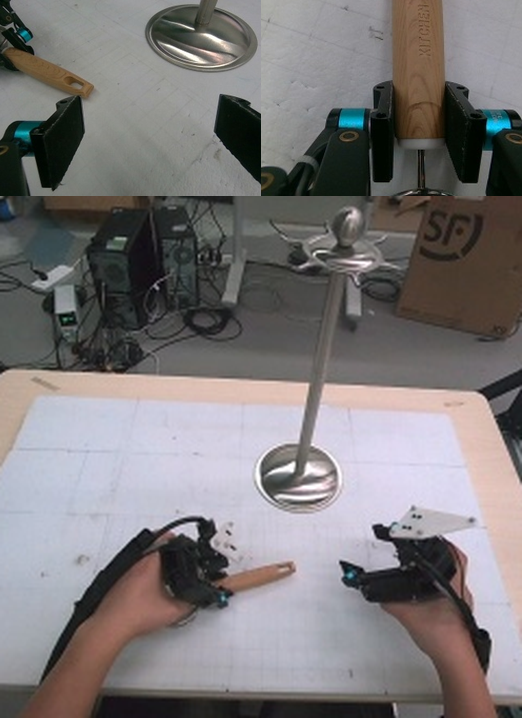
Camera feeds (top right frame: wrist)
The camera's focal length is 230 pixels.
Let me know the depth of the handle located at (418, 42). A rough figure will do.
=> Around 84 mm
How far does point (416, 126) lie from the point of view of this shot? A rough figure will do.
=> Around 80 mm
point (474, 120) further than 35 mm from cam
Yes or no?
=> Yes
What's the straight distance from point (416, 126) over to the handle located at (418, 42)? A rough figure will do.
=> Around 31 mm
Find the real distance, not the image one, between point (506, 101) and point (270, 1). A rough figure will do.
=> Around 131 mm
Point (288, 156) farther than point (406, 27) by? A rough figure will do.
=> Around 24 mm
